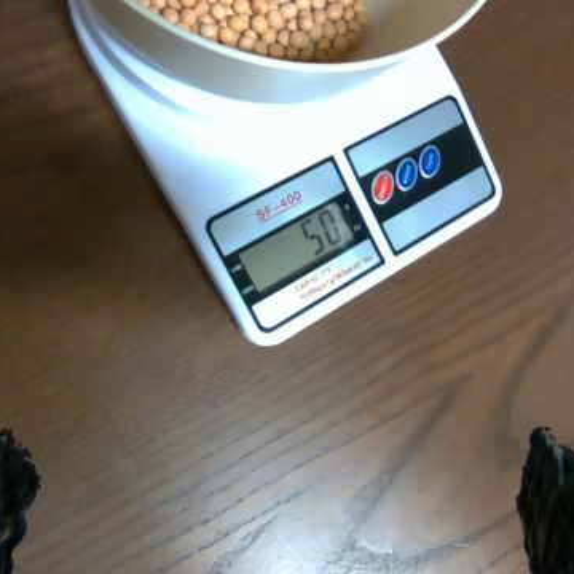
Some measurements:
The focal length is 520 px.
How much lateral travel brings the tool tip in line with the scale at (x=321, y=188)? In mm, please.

The left/right displacement of the scale at (x=321, y=188) relative to the tool tip is 18 millimetres to the right.

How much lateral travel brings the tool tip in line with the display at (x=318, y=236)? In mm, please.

The left/right displacement of the display at (x=318, y=236) relative to the tool tip is 17 millimetres to the right.

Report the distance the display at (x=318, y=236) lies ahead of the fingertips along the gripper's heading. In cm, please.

The axial distance from the jaws to the display at (x=318, y=236) is 14.7 centimetres.

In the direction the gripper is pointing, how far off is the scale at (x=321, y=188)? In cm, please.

Along the tool axis, the scale at (x=321, y=188) sits beyond the tool tip by 15.7 centimetres.

